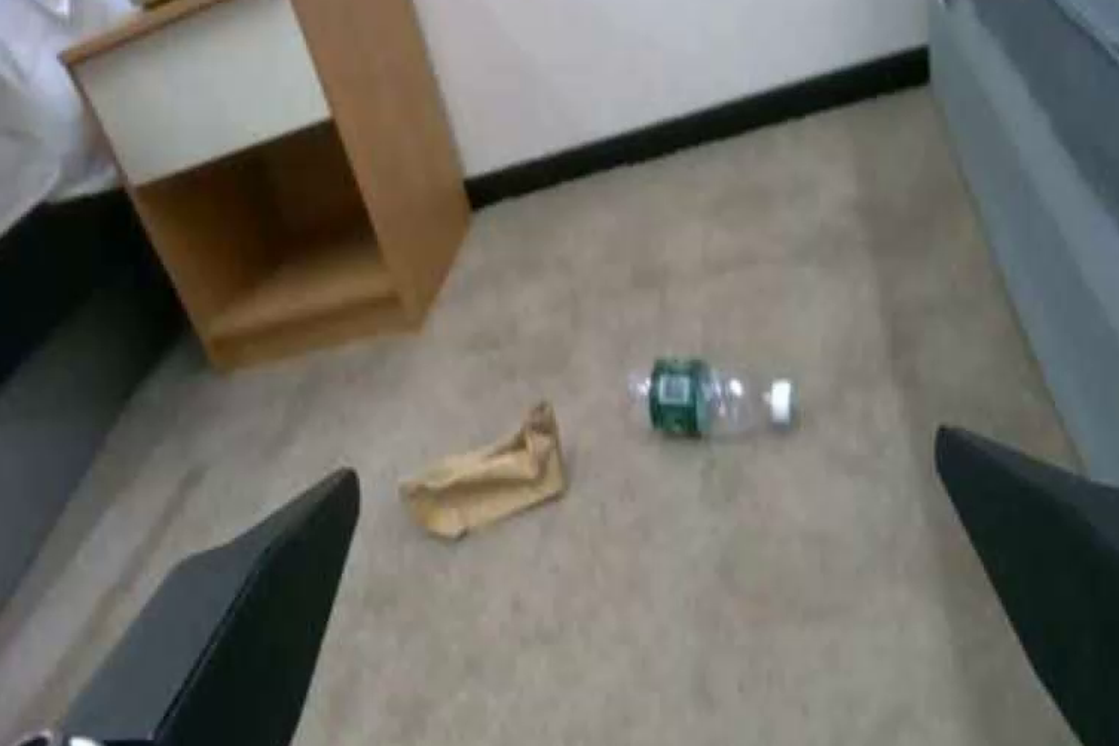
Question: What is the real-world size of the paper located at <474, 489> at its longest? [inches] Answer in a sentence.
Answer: A ruler laid along the paper located at <474, 489> would read about 6.5 in.

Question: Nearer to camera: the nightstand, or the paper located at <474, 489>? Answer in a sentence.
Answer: Between the nightstand and the paper located at <474, 489>, the one that comes first in depth is the paper.

